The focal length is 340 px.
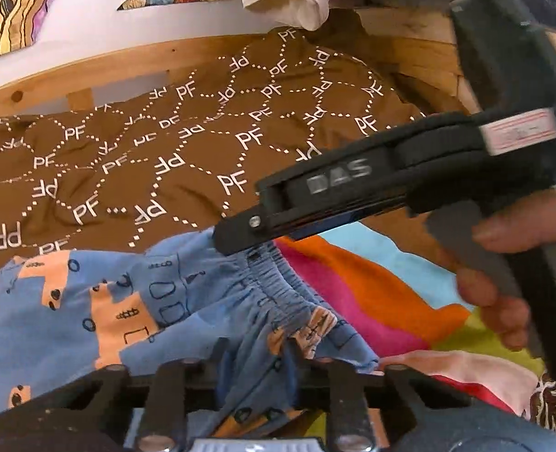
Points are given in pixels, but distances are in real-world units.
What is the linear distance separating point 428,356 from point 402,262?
9.1cm

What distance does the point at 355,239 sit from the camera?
0.942 ft

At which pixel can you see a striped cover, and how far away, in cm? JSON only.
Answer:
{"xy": [343, 285], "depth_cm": 23.0}

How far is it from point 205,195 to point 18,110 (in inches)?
15.53

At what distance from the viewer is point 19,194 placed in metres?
0.291

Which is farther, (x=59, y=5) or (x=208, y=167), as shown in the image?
(x=59, y=5)

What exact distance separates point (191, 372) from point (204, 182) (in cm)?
26.7

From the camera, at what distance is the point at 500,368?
0.161 metres

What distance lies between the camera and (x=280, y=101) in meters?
0.461

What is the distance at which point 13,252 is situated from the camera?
0.263 m

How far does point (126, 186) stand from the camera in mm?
325

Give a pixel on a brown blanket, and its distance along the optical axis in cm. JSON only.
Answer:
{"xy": [160, 161], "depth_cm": 34.6}

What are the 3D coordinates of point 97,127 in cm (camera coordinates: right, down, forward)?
(-27.1, -15.8, 45.0)

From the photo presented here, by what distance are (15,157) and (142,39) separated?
0.345 m

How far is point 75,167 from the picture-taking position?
371mm

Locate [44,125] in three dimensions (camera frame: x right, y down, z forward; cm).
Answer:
(-34.8, -16.5, 41.2)

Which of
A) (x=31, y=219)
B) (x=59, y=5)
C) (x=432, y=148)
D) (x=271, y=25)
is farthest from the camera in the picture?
(x=271, y=25)

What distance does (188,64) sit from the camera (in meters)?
0.562

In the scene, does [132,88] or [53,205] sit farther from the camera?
[132,88]
